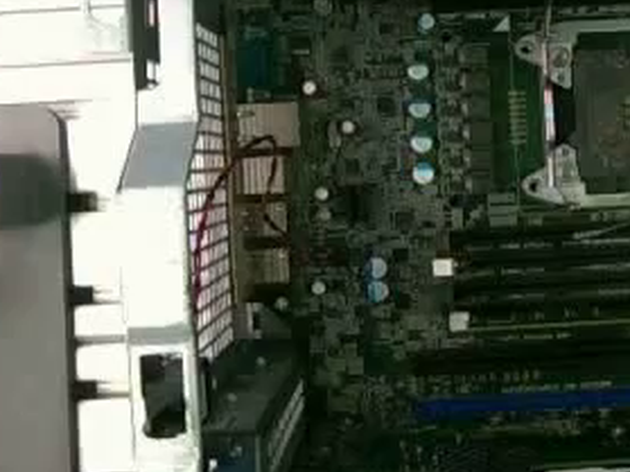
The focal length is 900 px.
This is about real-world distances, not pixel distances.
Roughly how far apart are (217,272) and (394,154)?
92 millimetres

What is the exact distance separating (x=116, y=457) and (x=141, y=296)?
0.666ft

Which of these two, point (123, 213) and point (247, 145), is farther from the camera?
point (247, 145)

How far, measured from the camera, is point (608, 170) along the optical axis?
34.7cm

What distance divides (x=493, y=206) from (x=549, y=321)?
0.051 meters

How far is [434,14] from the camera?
0.351 m

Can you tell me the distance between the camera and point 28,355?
0.399 m

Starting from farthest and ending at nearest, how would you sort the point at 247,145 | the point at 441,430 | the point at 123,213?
the point at 441,430, the point at 247,145, the point at 123,213

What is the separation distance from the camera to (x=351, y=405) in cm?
37.1

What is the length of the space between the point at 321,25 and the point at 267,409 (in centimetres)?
15.5

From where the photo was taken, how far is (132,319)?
22.1 centimetres

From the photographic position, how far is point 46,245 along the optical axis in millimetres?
395

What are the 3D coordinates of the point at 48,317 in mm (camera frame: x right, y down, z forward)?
(-110, 33, 397)

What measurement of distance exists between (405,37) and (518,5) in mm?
47

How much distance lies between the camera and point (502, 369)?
361mm

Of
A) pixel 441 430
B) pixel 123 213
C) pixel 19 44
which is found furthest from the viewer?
pixel 19 44

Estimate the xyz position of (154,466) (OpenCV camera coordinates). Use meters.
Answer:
(-0.037, 0.053, 0.224)

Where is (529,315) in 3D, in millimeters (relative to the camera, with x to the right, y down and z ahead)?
(86, 32, 358)

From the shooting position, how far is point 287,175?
0.348 meters

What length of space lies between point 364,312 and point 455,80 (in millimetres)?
100

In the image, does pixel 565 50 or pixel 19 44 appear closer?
pixel 565 50

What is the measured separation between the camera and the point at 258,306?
34.8 centimetres

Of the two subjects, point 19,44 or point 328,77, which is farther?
point 19,44
